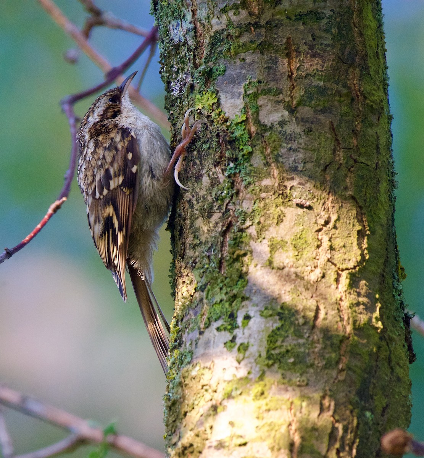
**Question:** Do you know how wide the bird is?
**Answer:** 3.9 cm.

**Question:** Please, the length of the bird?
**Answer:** 11.7 cm.

